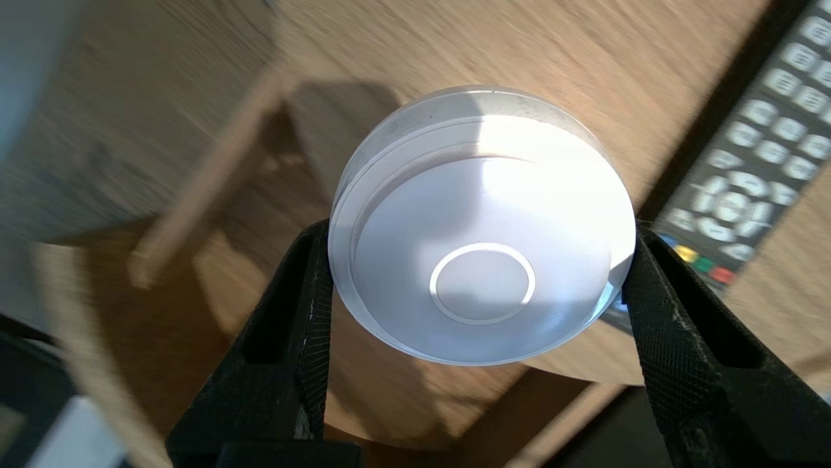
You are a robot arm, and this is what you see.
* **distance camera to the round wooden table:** 185 mm
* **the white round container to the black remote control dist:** 154 mm
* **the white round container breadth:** 69 mm
